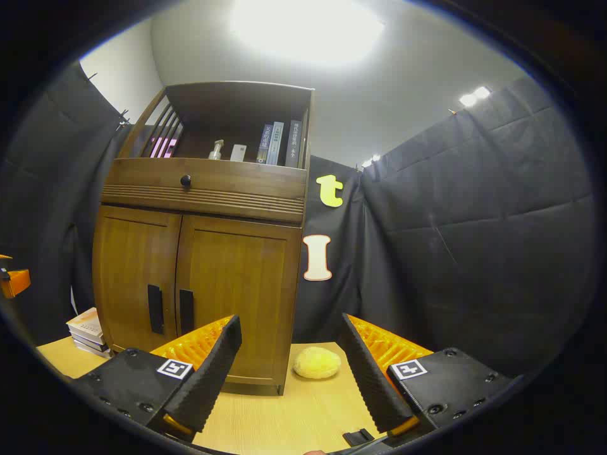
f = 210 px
1. Quick one: depth of the surface at (377,184)? Answer in a sentence.
The range from the camera to the surface at (377,184) is 119.6cm.
2. How far off is the surface at (263,194) from whoever took this picture? Answer in a sentence.
From the viewpoint of this photo, the surface at (263,194) is 47.6cm away.
3. Tell me the distance between the camera and the surface at (359,266). Answer in a sentence.
The surface at (359,266) has a depth from the camera of 117.6cm.
4. Tell me how far into the scene the surface at (277,192) sits, measured from the camera. Answer in a sentence.
The estimated depth of the surface at (277,192) from the camera is 48.5cm.
5. Depth check: is the surface at (226,86) in front of the surface at (409,354) from the camera's point of view? Answer yes or no.
No
6. How far is the surface at (265,153) from me, looking through this camera? Answer in a sentence.
From where the picture was taken, the surface at (265,153) is about 66.9cm away.
7. Quick check: how far is the surface at (359,266) from the surface at (265,153)? Answer in a sentence.
The real-world distance between the surface at (359,266) and the surface at (265,153) is approximately 89.4cm.
